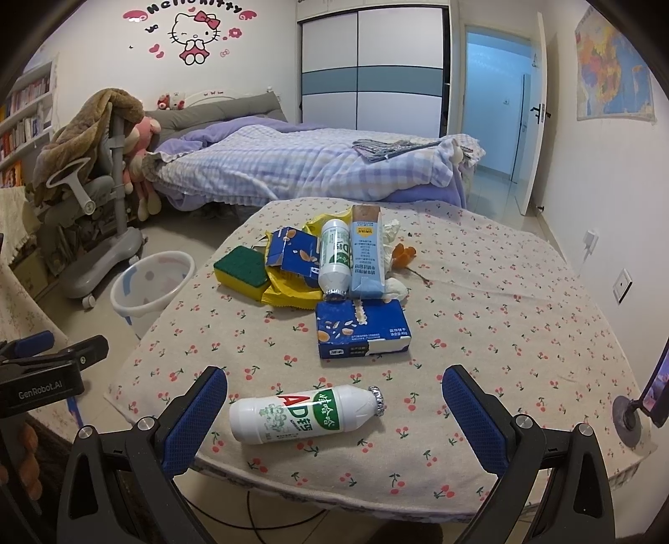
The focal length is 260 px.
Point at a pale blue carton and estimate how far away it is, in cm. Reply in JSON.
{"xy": [367, 255], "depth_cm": 28.2}
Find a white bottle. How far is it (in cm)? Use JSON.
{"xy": [307, 412], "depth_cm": 16.8}
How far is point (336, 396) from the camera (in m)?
0.178
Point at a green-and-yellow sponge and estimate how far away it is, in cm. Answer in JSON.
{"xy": [241, 270], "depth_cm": 31.7}
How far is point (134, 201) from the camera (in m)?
1.276
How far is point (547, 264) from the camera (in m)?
0.417
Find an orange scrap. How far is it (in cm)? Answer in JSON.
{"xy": [404, 253], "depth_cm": 37.0}
